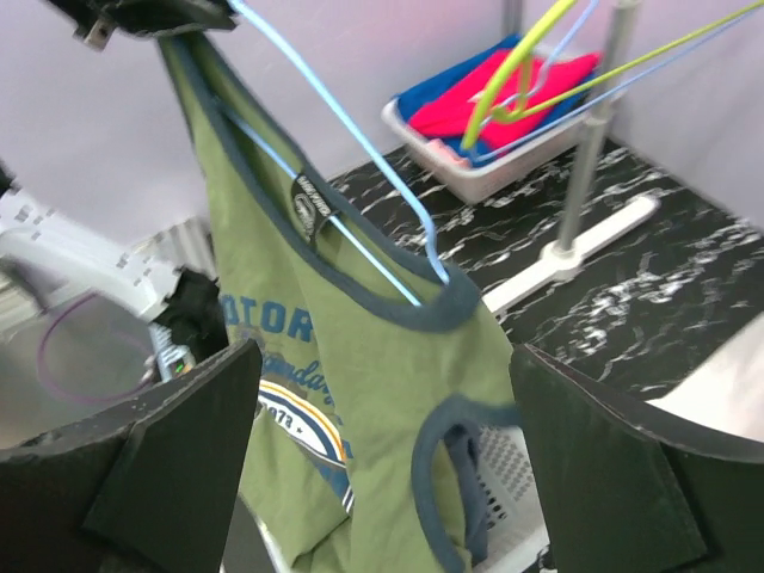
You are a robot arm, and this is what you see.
Seen from the wrist camera, the green fabric at (336, 328) is offset from the fingertips by 34 mm to the left.
